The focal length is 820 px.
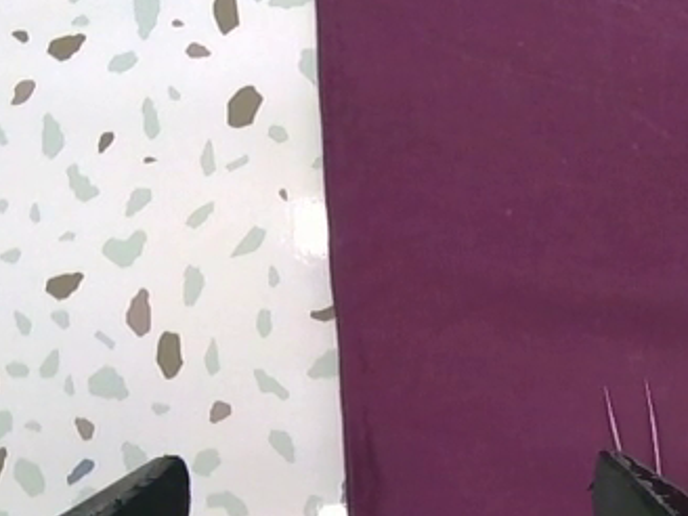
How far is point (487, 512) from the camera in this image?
31.9cm

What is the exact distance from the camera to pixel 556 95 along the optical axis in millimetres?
322

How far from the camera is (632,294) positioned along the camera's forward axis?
308 millimetres

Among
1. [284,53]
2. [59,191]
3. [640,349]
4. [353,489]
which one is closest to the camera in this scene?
[640,349]

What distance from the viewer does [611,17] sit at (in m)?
0.32

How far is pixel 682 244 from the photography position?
11.94 inches

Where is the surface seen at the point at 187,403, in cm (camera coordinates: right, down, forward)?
(-6.8, 6.4, 36.3)

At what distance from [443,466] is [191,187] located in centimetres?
16.2

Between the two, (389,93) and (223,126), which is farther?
(223,126)

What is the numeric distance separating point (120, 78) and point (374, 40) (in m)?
0.12

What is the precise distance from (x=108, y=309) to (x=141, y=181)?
5.9 centimetres

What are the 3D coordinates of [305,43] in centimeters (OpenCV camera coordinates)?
(-1.5, -9.0, 35.6)

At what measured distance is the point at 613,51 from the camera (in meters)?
0.32

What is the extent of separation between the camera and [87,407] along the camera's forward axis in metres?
0.38

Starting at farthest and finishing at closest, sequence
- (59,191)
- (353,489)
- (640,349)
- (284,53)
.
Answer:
(59,191) > (284,53) > (353,489) > (640,349)

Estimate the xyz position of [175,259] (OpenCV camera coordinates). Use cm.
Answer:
(-7.3, 0.1, 36.9)

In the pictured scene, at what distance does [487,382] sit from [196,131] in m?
0.17

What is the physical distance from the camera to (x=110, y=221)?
0.38m

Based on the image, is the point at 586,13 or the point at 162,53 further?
the point at 162,53

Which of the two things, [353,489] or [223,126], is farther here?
[223,126]

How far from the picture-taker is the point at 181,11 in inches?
14.75

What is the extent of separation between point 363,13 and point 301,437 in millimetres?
179

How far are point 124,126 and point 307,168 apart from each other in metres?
0.09
